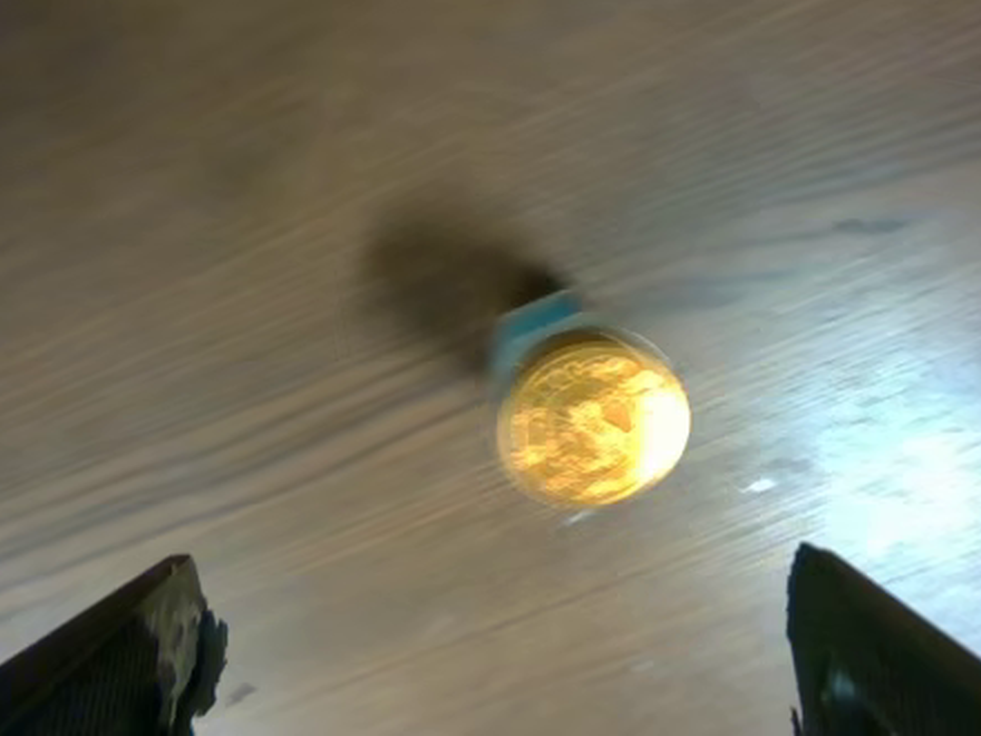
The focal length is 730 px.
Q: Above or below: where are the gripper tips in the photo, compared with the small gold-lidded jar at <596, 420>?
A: below
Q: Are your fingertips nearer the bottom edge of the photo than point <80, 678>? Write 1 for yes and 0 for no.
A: 0
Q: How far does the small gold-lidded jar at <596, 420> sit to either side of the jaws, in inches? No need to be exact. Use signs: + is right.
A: +1
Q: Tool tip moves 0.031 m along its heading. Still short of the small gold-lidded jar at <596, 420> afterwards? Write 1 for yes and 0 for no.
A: 1
